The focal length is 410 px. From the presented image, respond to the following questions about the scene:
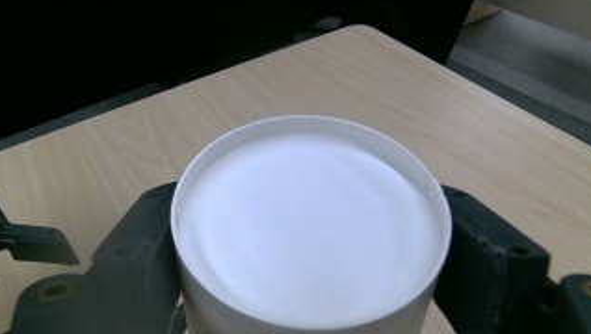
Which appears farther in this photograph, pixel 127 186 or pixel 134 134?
pixel 134 134

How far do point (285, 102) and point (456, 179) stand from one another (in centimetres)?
19.0

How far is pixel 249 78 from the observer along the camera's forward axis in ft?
1.570

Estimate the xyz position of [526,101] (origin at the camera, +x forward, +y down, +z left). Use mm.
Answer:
(1520, -236, -828)

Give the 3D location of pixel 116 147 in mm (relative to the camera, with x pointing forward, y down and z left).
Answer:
(395, -20, 181)

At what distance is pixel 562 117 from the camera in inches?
57.26

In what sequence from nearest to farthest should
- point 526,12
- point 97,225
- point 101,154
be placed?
1. point 97,225
2. point 101,154
3. point 526,12

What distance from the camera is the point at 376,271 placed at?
6.6cm

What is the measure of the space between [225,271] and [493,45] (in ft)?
6.551

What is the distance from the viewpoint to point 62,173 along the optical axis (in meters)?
0.370

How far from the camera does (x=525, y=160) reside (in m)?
0.377

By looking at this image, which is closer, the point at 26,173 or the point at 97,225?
the point at 97,225

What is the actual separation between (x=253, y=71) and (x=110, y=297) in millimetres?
450

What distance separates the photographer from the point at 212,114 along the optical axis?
0.431 m

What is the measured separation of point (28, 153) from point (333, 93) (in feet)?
1.068

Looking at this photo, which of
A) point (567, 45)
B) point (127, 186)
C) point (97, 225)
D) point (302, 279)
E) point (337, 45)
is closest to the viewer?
point (302, 279)

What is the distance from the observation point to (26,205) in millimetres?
341

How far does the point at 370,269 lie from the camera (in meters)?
0.066

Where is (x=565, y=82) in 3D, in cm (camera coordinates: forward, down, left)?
(159.3, -31.5, -100.7)

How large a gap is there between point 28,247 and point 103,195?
0.497 feet

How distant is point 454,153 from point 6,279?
0.392 m

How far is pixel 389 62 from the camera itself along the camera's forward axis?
0.501 m

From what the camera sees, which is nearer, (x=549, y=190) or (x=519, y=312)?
(x=519, y=312)
